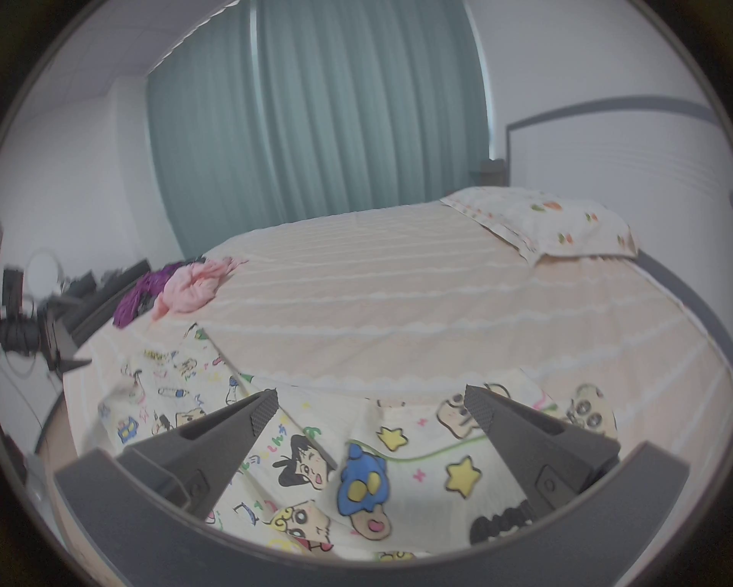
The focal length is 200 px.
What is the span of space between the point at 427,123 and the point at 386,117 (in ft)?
0.924

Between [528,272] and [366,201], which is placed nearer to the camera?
[528,272]

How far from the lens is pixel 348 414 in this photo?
0.511ft

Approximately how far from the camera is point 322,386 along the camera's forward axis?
18.7 centimetres

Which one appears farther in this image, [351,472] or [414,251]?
[414,251]

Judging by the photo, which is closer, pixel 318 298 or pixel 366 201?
pixel 318 298

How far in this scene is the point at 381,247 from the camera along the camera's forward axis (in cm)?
50.3

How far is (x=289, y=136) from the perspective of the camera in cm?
118.8

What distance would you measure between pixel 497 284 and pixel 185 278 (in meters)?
0.692

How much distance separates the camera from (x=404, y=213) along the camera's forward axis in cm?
86.4

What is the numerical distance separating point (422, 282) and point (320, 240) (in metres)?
0.476

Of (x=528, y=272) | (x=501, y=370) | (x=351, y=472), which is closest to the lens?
(x=351, y=472)

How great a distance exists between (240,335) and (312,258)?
291 millimetres

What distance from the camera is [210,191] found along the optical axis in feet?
4.781

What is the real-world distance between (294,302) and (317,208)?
1.373 meters

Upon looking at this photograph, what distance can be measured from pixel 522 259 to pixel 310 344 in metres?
0.416

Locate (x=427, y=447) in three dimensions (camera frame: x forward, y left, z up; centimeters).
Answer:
(10.1, -3.8, -9.5)

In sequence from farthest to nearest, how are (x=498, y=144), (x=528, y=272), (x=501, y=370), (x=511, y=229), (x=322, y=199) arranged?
1. (x=322, y=199)
2. (x=498, y=144)
3. (x=511, y=229)
4. (x=528, y=272)
5. (x=501, y=370)

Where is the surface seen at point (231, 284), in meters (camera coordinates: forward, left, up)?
(0.479, 0.372, 0.027)

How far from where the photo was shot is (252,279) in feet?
1.544

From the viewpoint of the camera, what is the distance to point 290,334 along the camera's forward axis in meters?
0.263

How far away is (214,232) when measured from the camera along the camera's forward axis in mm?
1699

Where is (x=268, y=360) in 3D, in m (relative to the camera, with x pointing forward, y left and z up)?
(0.225, 0.121, -0.083)
